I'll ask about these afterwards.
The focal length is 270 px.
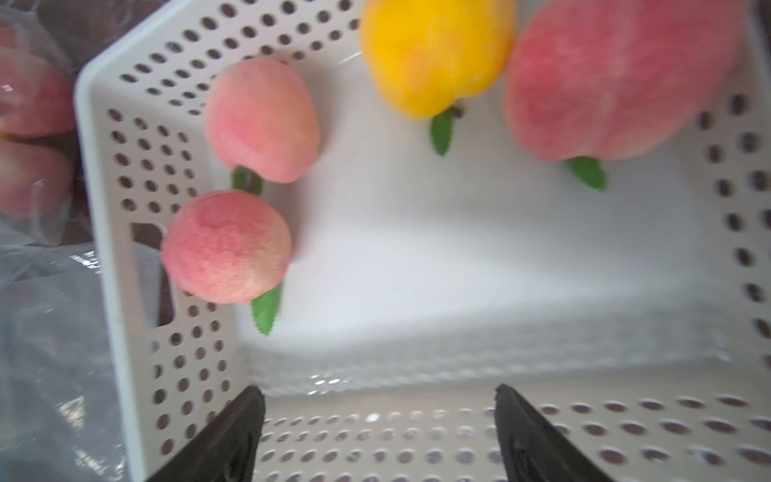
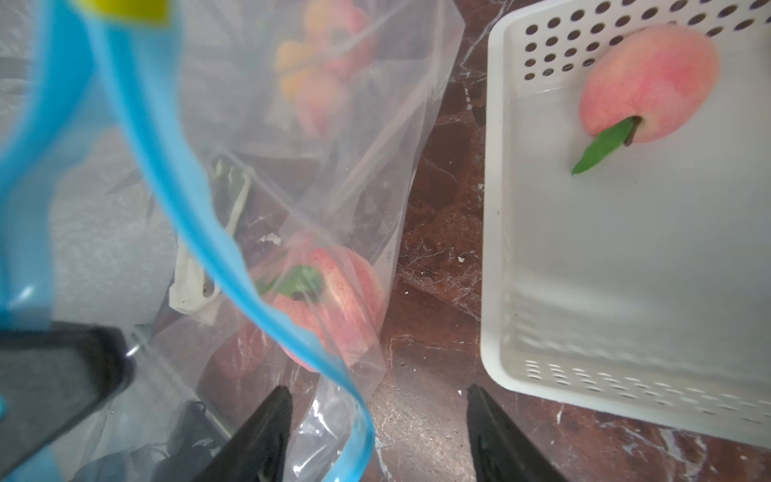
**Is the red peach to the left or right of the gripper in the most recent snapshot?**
right

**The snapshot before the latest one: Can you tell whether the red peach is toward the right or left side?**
left

